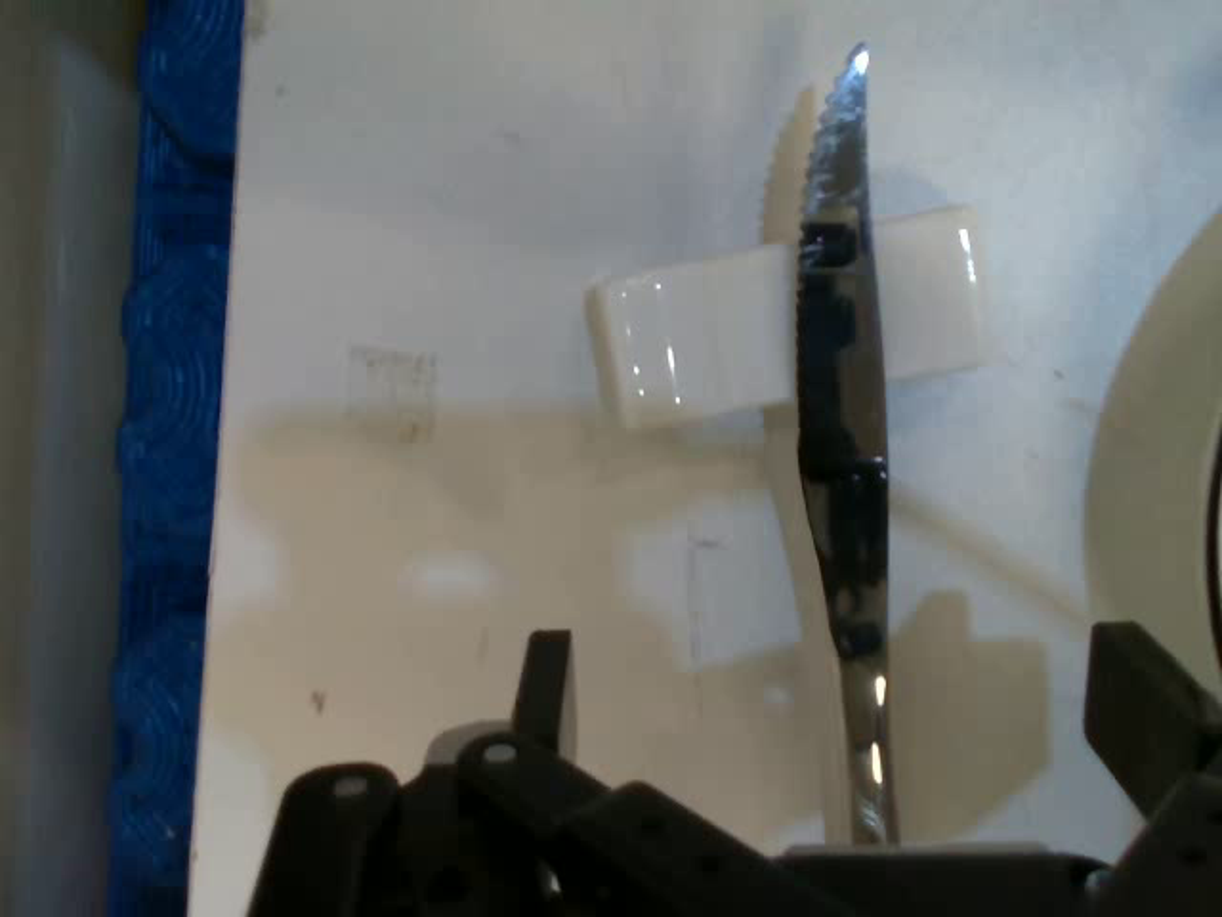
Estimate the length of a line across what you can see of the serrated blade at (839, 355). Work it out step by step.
Physical size ≈ 15.6 cm
Edge pixels: (833, 89), (852, 834)
Size in pixels = √((852 − 833)² + (834 − 89)²) = 745 px
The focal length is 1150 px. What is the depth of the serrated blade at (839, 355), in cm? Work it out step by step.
Depth = focal length × physical size / size in pixels = 1150 × 15.6 / 745 = 24.1 cm
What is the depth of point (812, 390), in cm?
22.6
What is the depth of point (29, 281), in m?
0.42
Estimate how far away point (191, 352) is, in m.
0.46
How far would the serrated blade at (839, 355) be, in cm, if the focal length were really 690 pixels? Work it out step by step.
Depth = focal length × physical size / size in pixels = 690 × 15.6 / 745 = 14.4 cm
